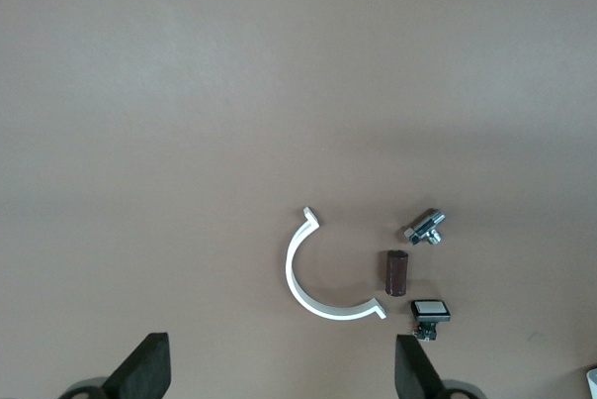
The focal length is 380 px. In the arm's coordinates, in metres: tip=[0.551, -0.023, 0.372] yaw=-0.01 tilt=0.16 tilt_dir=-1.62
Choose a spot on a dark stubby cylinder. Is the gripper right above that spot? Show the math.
Dark stubby cylinder: at (396, 256)
Where the gripper would land: (300, 189)
Gap right in the picture ≈ 0.134 m
Gap up in the picture ≈ -0.098 m
Picture right, in the arm's axes = (cos(yaw), sin(yaw)) = (cos(-0.01), sin(-0.01)) = (1.000, -0.010)
Picture up, in the arm's axes = (-sin(yaw), cos(yaw)) = (0.010, 1.000)
Move = gap right × picture right + gap up × picture up = 0.134 × (1.000, -0.010) + (-0.098) × (0.010, 1.000) = (0.133, -0.099) m
New position = tip + move = (0.551, -0.023) + (0.133, -0.099) = (0.684, -0.122) m
Distance to move = √(0.133² + (-0.099)²) = 0.166 m
Lined up (within 0.02 m)? 0.166 ≥ 0.02, so no
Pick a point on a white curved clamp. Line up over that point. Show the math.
White curved clamp: at (373, 306)
Where the gripper would land: (300, 189)
Gap right in the picture ≈ 0.103 m
Gap up in the picture ≈ -0.176 m
Picture right, in the arm's axes = (cos(yaw), sin(yaw)) = (cos(-0.01), sin(-0.01)) = (1.000, -0.010)
Picture up, in the arm's axes = (-sin(yaw), cos(yaw)) = (0.010, 1.000)
Move = gap right × picture right + gap up × picture up = 0.103 × (1.000, -0.010) + (-0.176) × (0.010, 1.000) = (0.101, -0.177) m
New position = tip + move = (0.551, -0.023) + (0.101, -0.177) = (0.652, -0.200) m
Distance to move = √(0.101² + (-0.177)²) = 0.204 m
Lined up before the move (within 0.02 m)? 0.204 ≥ 0.02, so no
